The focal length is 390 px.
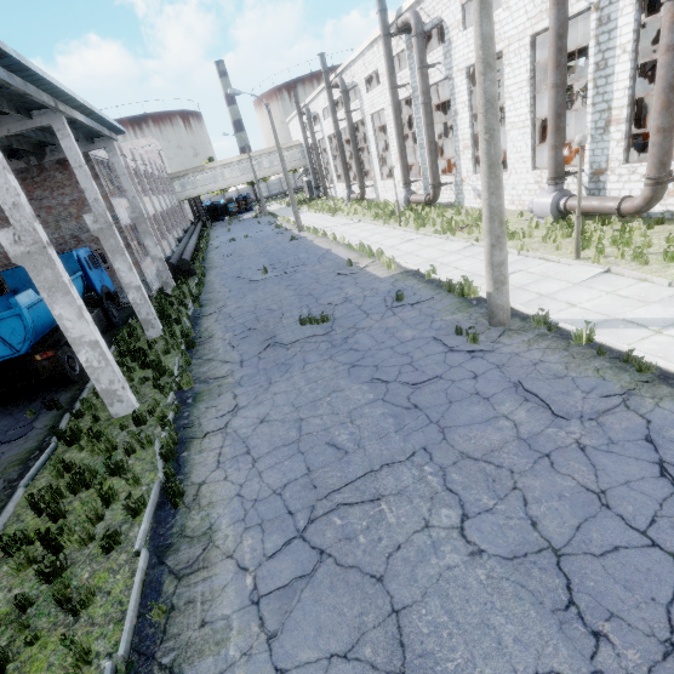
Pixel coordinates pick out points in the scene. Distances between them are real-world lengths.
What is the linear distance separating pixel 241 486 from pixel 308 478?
46.7 inches

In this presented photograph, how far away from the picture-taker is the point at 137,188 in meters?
27.4

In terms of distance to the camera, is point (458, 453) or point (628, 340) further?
point (628, 340)

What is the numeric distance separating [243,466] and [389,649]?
391 centimetres

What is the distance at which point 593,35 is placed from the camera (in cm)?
1422

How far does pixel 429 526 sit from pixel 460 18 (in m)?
23.9

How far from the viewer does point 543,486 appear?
522 centimetres

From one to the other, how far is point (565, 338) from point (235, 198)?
6477cm

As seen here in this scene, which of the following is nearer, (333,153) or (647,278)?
(647,278)

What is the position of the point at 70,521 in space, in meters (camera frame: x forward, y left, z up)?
(6.61, 4.74, -3.29)

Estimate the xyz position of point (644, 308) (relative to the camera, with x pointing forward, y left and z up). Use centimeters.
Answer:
(874, -668, 61)

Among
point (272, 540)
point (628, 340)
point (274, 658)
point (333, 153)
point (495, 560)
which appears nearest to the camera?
point (274, 658)

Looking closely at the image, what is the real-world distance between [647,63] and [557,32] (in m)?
22.5

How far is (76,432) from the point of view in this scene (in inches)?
369

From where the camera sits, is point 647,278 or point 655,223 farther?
point 655,223

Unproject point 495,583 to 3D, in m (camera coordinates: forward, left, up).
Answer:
(4.23, -1.73, -2.72)

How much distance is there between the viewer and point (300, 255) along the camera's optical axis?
23.0 metres

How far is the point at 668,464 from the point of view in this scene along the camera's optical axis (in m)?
5.11

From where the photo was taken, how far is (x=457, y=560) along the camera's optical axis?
455 cm

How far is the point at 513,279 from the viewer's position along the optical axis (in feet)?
39.4

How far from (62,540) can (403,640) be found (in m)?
5.44

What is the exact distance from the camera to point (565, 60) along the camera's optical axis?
14438 millimetres

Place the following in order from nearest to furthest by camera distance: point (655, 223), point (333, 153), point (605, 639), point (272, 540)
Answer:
point (605, 639)
point (272, 540)
point (655, 223)
point (333, 153)
